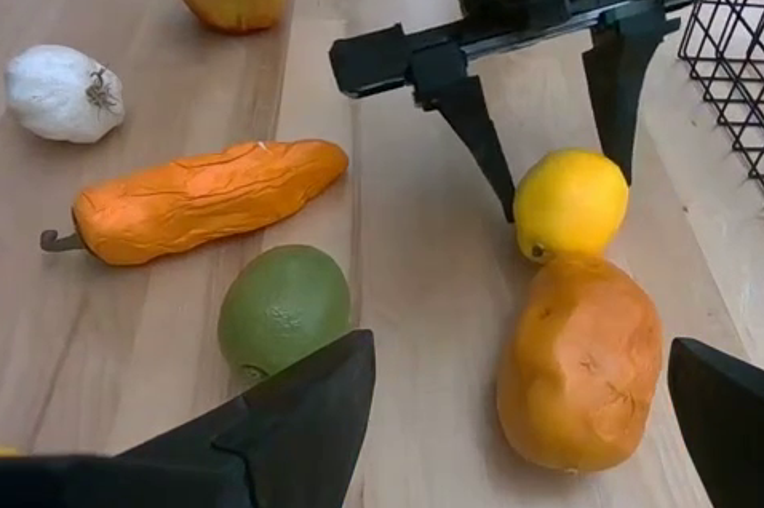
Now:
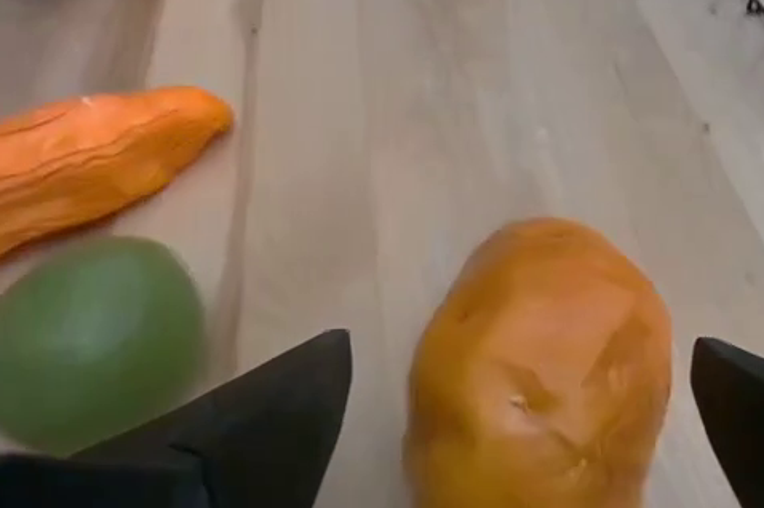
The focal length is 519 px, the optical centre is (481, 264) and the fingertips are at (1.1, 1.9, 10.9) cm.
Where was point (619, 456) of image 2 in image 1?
[639, 397]
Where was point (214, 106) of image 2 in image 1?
[341, 157]
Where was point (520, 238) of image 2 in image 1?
[572, 267]
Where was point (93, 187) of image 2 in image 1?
[261, 207]
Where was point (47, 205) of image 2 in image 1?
[230, 216]
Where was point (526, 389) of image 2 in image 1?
[588, 356]
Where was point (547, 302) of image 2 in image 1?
[597, 308]
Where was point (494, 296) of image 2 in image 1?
[565, 303]
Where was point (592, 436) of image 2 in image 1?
[625, 385]
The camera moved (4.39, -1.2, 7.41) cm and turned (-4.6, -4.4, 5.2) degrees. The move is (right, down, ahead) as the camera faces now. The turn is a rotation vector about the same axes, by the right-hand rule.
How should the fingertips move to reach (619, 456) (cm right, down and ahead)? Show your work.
In image 1: (639, 397)
Lens distortion: small
With the camera's turn undone = (639, 397) rotated by (4.6, 4.4, -5.2) degrees = (690, 340)
Parallax in y = 340 − 456 = -116 px
Pixels from centre = 340 − 264 = 76 px
Depth = (focal length × move down − pixels from centre × move ahead) ÷ parallax = (519 × (-1.2) − 76 × 7.41) ÷ (-116) = (-622.8 − 563.16) ÷ (-116) = -1185.96 ÷ (-116) = 10.2 cm
Right of the camera = (x − centre x) × depth ÷ focal length = (619 − 481) × 10.2 ÷ 519 = 2.7 cm
Down from the camera = (y − centre y) × depth ÷ focal length = (456 − 264) × 10.2 ÷ 519 = 3.8 cm
Offset = (right, down, depth) − fingertips = (2.7, 3.8, 10.2) − (1.1, 1.9, 10.9) = (1.6, 1.9, -0.7) cm
Would the fingertips close on that exact spot? maybe
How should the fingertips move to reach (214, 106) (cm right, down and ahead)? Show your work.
In image 1: (341, 157)
Lens distortion: small
With the camera's turn undone = (341, 157) rotated by (4.6, 4.4, -5.2) degrees = (370, 127)
Parallax in x = 370 − 214 = 156 px
Pixels from centre = 370 − 481 = -111 px
Depth = (focal length × move right − pixels from centre × move ahead) ÷ parallax = (519 × 4.39 − (-111) × 7.41) ÷ 156 = (2278.41 − (-822.51)) ÷ 156 = 3100.92 ÷ 156 = 19.9 cm
Right of the camera = (x − centre x) × depth ÷ focal length = (214 − 481) × 19.9 ÷ 519 = -10.2 cm
Down from the camera = (y − centre y) × depth ÷ focal length = (106 − 264) × 19.9 ÷ 519 = -6.1 cm
Offset = (right, down, depth) − fingertips = (-10.2, -6.1, 19.9) − (1.1, 1.9, 10.9) = (-11.3, -8.0, 9.0) cm
Would the fingertips close on that exact spot? no
